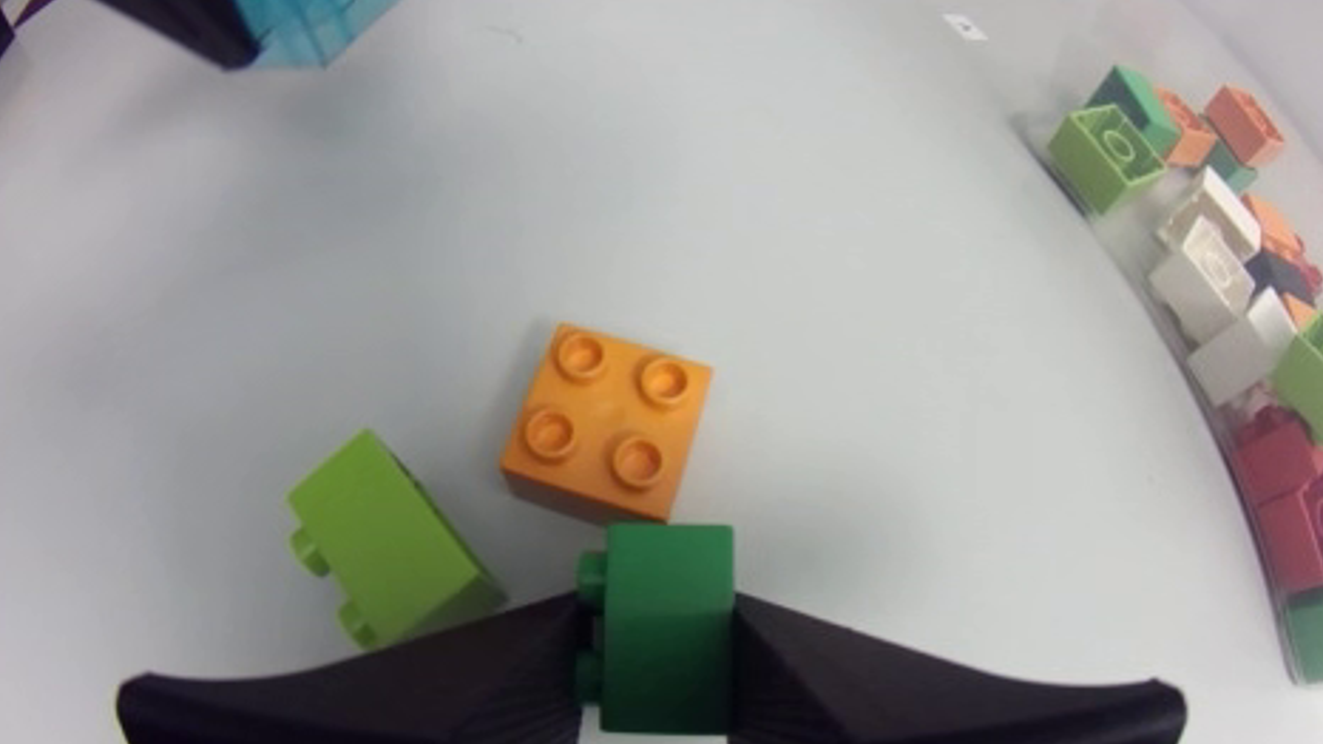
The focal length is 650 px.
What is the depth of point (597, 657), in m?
0.091
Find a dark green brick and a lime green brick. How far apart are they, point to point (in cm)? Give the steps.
Dark green brick: at (662, 626), depth ~ 9.0 cm
Lime green brick: at (393, 535), depth ~ 9.3 cm
Gap in the image plane ~ 4.3 cm
Depth gap = 9.3 - 9.0 = 0.3 cm
Straight-line distance = sqrt(gap in the image plane**2 + depth gap**2) = sqrt(4.3**2 + 0.3**2) = 4.3 cm
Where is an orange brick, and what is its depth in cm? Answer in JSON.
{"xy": [606, 421], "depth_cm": 11.6}
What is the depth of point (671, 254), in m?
0.153
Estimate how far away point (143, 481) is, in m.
0.121
